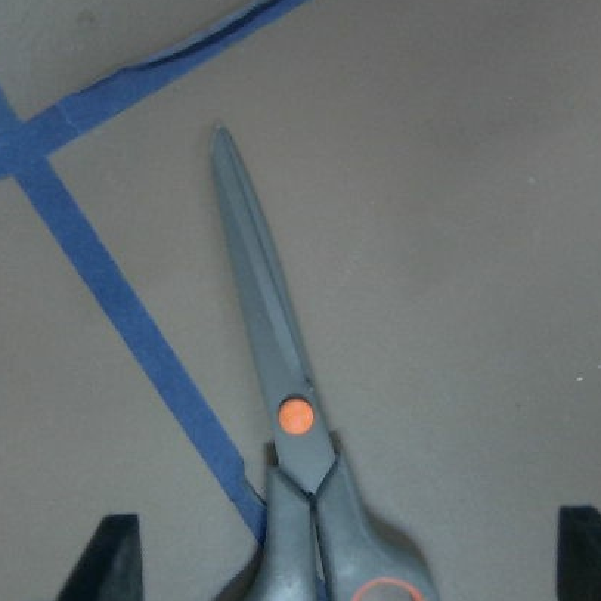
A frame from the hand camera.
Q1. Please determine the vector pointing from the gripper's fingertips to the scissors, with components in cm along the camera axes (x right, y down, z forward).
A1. (-0.7, 0.3, 3.6)

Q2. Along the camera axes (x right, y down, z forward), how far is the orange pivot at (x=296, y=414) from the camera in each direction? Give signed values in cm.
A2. (0.1, 3.9, 19.4)

